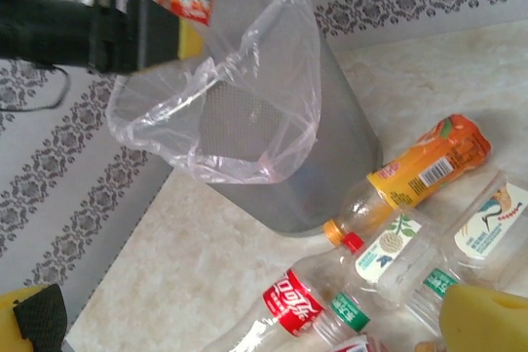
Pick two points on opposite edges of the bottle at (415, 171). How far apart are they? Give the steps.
Physical size ≈ 20.1 cm
Endpoints: (324, 232), (479, 130)
Size in pixels = sqrt((479 - 324)^2 + (232 - 130)^2) = 186 px
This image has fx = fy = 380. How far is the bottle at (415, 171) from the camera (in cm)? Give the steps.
Depth = focal length * physical size / size in pixels = 380 * 20.1 / 186 = 41.1 cm
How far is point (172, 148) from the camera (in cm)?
37.0
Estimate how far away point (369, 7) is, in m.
0.631
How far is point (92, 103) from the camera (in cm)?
80.0
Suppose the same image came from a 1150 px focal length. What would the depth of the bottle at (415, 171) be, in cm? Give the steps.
Depth = focal length * physical size / size in pixels = 1150 * 20.1 / 186 = 124.3 cm
